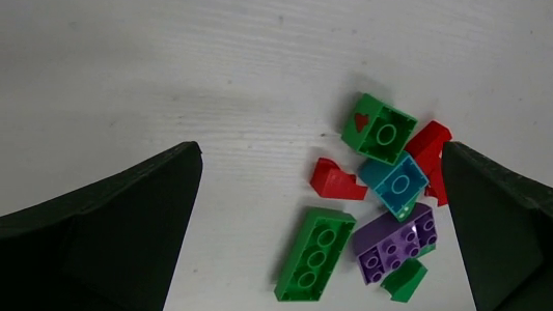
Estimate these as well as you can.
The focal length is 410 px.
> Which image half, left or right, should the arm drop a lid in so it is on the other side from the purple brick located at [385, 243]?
left
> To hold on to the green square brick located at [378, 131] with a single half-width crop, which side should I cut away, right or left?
left
